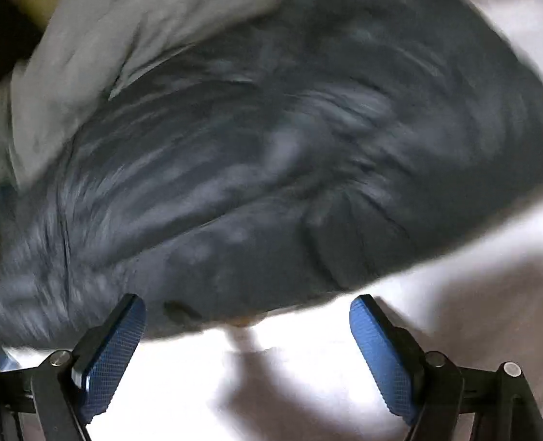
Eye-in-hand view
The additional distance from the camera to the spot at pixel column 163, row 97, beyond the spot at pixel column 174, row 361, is 4.7 cm.
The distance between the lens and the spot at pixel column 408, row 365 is 6.9 cm.
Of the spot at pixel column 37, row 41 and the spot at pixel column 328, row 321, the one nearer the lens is the spot at pixel column 328, row 321.
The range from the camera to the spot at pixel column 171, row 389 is 13.4 cm.
